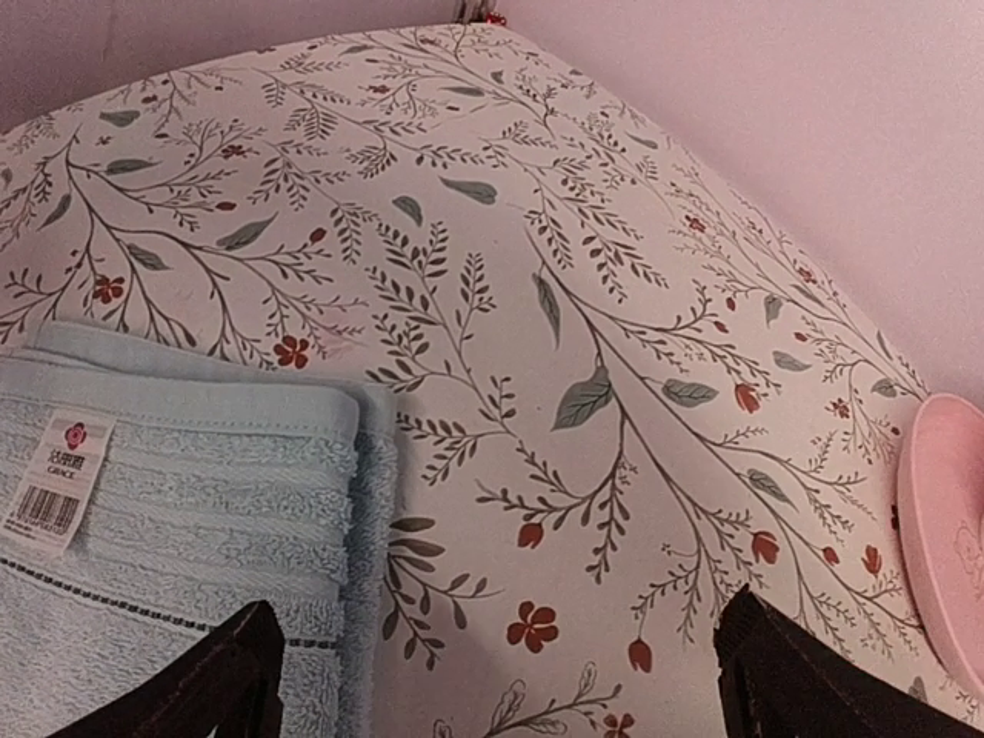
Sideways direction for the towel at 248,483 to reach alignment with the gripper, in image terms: right.
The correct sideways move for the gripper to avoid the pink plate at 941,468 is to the left.
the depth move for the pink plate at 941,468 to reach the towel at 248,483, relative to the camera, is closer
